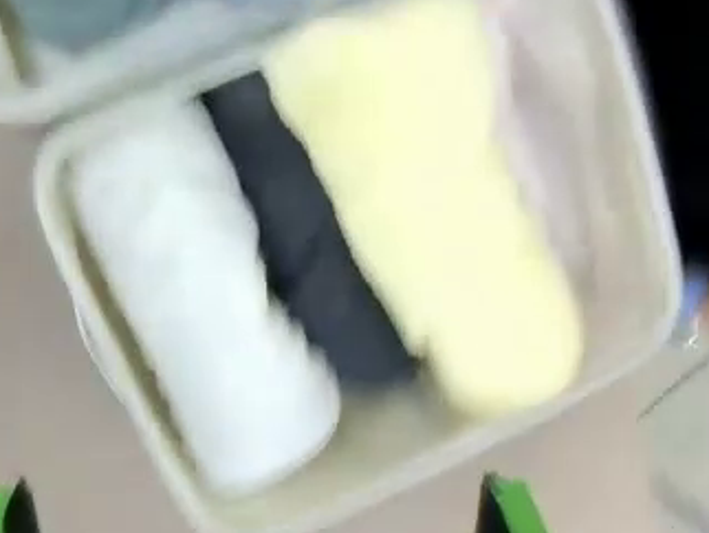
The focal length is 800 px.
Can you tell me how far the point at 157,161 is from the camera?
0.35 meters

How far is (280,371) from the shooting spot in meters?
0.39

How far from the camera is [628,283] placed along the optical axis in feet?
1.45

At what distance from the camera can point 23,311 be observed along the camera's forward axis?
438mm

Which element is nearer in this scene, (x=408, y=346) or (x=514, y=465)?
(x=408, y=346)

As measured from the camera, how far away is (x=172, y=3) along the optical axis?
40.1cm

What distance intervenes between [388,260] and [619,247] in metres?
0.15

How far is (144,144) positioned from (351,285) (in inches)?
5.03

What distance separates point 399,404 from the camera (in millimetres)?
442

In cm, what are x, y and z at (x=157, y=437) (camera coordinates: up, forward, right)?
(-7.7, 34.7, -8.8)

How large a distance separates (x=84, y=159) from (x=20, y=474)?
0.23m

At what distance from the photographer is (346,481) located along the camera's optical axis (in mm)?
390

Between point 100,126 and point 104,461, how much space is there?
253 millimetres

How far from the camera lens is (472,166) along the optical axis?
35.3cm

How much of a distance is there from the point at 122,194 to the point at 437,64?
14.9 cm

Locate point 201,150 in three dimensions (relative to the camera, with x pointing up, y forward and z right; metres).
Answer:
(0.054, 0.365, -0.071)

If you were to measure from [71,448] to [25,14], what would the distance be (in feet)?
0.86

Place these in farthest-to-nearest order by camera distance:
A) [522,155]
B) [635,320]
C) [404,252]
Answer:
[522,155]
[635,320]
[404,252]

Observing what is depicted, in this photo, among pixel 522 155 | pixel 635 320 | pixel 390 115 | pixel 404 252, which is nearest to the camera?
pixel 390 115

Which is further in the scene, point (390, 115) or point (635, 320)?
point (635, 320)

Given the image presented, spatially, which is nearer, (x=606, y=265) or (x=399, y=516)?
(x=606, y=265)

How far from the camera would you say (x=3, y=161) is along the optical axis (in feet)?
1.36

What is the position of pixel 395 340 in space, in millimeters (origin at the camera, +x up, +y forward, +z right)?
(-40, 430, 22)
